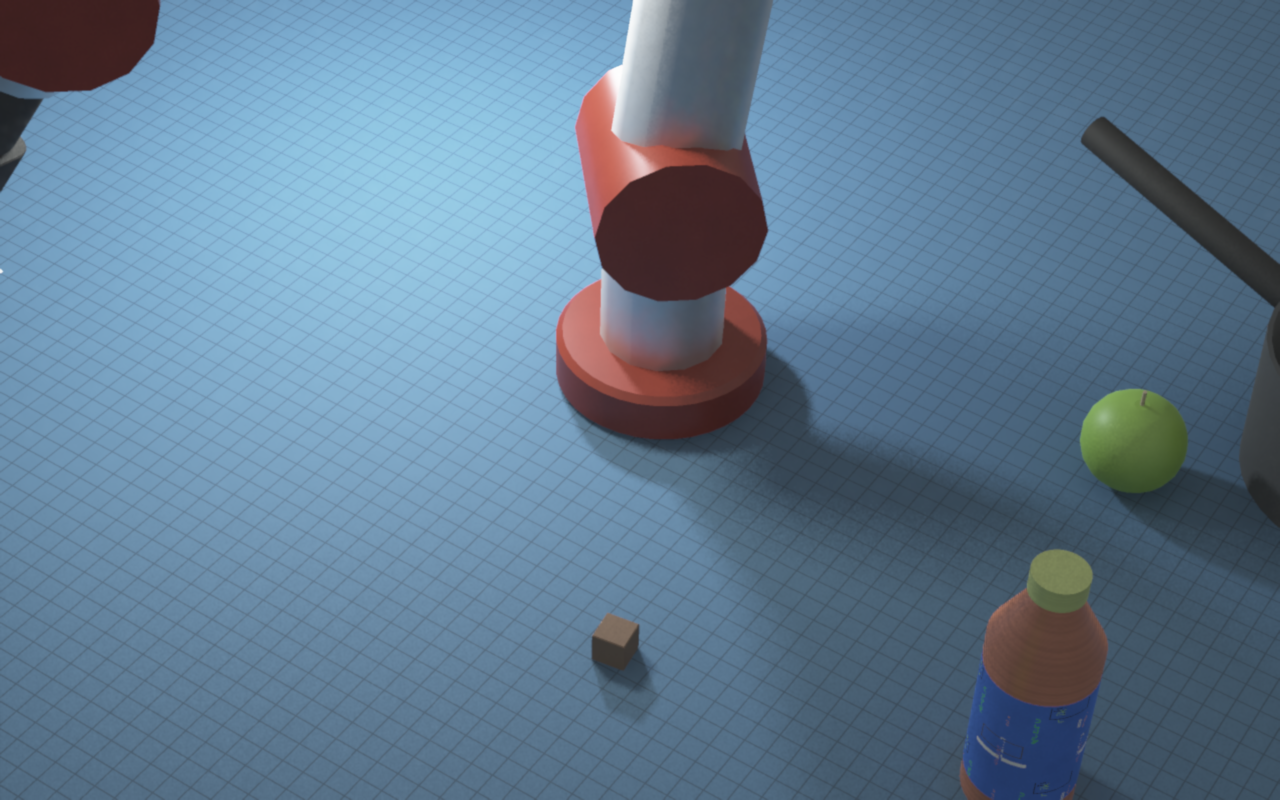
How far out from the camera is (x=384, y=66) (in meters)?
1.748

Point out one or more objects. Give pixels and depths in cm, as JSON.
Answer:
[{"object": "cube", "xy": [615, 641], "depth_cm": 131.6}]

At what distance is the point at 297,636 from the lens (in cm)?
133.8

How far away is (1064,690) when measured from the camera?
118.5 cm

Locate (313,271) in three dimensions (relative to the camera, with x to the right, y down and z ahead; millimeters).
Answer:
(-212, -84, 1573)

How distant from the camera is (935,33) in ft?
5.914

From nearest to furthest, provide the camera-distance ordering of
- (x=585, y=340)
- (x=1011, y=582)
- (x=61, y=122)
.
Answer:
(x=1011, y=582)
(x=585, y=340)
(x=61, y=122)

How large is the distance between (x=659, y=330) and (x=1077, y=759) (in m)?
0.369

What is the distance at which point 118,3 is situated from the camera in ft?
3.885

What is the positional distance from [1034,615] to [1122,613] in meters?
0.210

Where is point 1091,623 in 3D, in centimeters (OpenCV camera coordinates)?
(22.1, 11.0, 118.5)

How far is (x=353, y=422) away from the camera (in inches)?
57.79

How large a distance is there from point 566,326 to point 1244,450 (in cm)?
41.7

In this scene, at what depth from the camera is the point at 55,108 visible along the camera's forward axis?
1698mm

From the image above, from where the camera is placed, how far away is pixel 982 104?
1.736 metres

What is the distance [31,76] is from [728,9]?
36.4 centimetres

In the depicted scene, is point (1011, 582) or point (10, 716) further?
point (1011, 582)

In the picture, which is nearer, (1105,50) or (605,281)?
(605,281)
